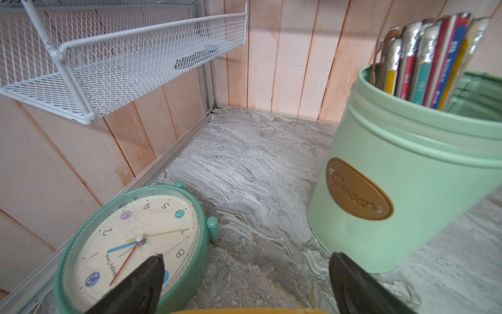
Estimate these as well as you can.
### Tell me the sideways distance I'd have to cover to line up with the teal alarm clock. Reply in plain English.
Compared with the fingertips, the teal alarm clock sits off to the side by 9.8 cm to the left.

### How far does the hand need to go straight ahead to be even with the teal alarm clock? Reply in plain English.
The along-axis distance from the fingertips to the teal alarm clock works out to 7.5 cm.

